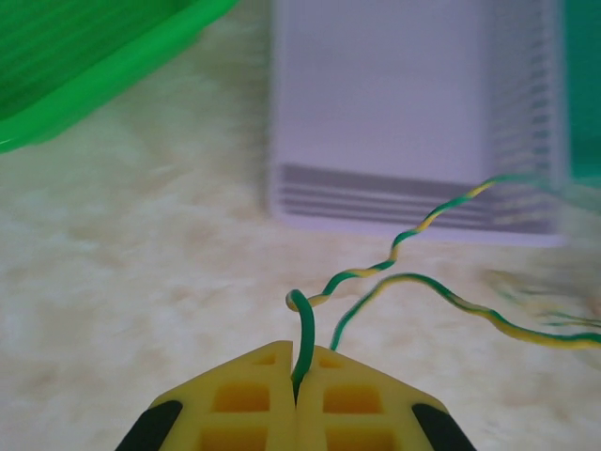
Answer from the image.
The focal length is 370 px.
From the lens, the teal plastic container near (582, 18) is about 39.4 cm away.
